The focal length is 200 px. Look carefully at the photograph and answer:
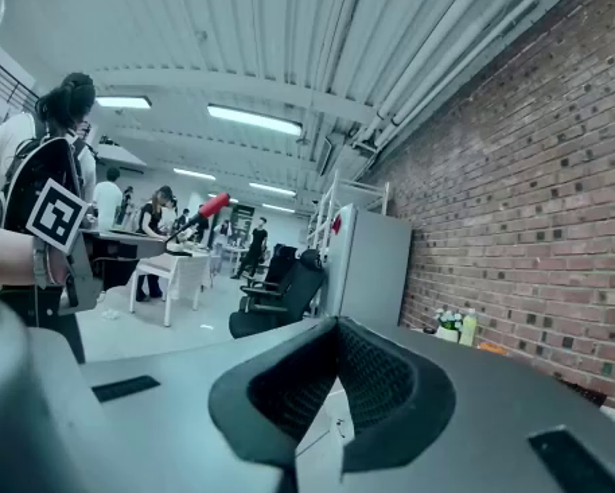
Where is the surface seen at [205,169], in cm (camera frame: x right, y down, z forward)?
(-262.6, -187.1, 474.6)

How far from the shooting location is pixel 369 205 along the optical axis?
2319 millimetres

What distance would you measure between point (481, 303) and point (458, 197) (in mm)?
672

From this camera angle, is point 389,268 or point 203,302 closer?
point 389,268

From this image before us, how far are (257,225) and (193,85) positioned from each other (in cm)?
332.8

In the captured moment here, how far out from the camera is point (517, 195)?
0.63 meters

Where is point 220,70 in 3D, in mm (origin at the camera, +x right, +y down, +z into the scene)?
(-1118, -2002, 1839)

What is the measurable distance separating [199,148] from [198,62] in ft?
8.23

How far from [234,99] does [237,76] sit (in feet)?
1.72

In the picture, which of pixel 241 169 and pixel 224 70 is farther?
pixel 241 169

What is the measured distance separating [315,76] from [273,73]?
1.573 ft

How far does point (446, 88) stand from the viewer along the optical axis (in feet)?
3.53

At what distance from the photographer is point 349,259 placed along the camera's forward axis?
1416 mm

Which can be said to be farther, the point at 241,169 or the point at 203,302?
the point at 241,169

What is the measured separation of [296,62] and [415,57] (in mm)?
1220

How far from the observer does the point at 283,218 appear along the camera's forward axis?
502.3 cm

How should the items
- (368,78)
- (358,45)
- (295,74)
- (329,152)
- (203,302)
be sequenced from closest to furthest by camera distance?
(358,45) < (368,78) < (295,74) < (329,152) < (203,302)

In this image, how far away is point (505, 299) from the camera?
2.188ft

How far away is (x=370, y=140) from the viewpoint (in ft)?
7.16

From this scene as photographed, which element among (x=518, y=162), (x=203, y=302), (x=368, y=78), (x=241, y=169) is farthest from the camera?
(x=241, y=169)

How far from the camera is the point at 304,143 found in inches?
95.73

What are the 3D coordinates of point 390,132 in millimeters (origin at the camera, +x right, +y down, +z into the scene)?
(832, -1161, 1763)

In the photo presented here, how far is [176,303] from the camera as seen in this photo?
2.75m
